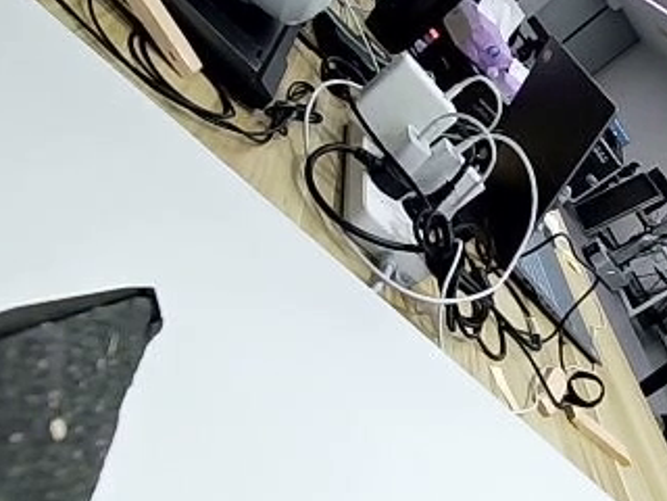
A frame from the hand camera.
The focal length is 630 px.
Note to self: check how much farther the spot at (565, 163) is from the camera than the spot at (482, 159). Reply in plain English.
About 16.3 centimetres.
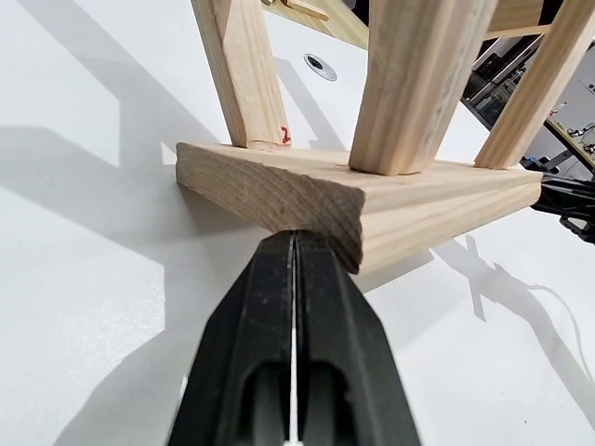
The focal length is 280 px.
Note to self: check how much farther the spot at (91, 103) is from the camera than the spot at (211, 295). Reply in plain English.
About 2.5 centimetres.
